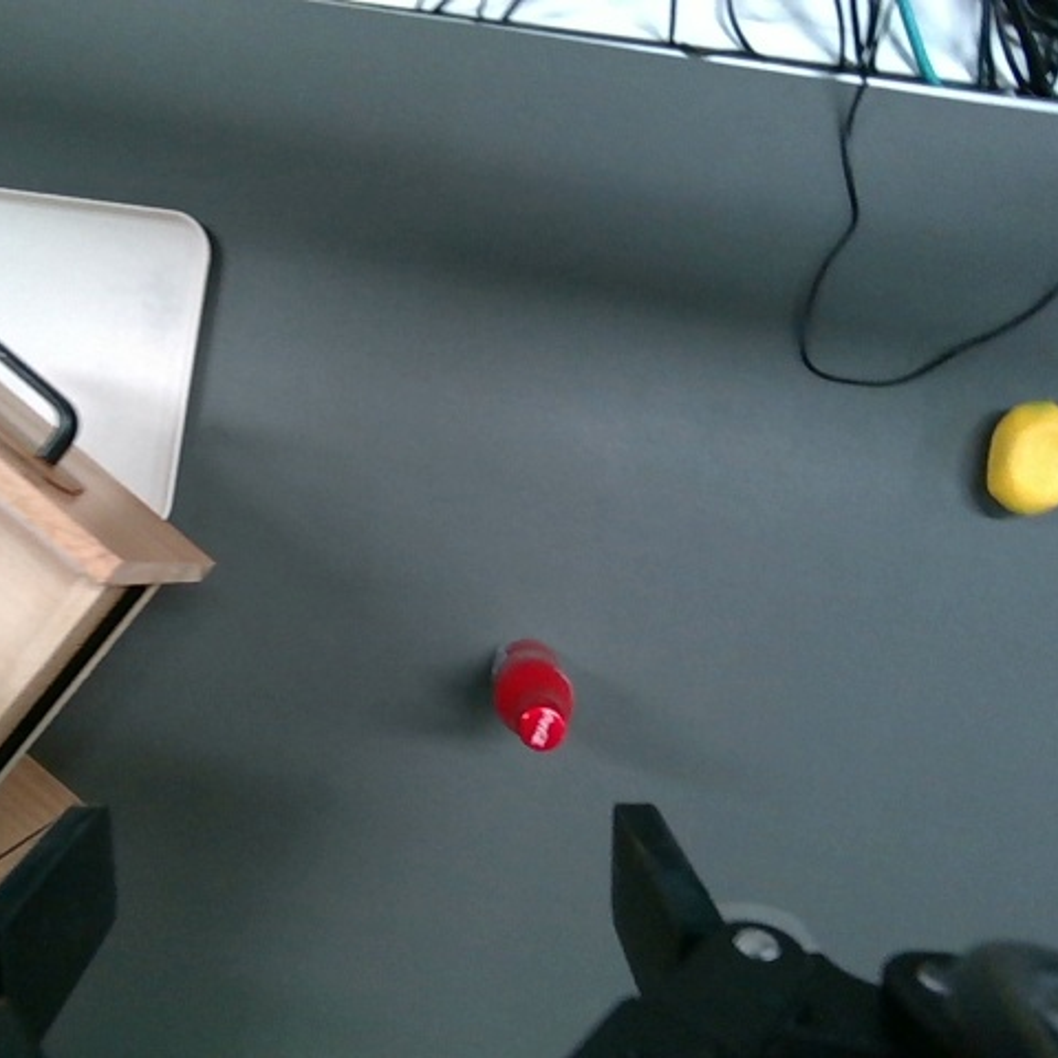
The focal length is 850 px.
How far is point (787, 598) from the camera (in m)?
0.657
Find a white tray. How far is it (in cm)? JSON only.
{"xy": [91, 287], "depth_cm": 69.2}
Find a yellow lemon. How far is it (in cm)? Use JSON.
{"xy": [1037, 446], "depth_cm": 60.4}
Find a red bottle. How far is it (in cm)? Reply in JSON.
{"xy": [532, 684], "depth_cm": 53.3}
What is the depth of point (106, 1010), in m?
0.702
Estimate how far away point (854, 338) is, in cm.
65.0
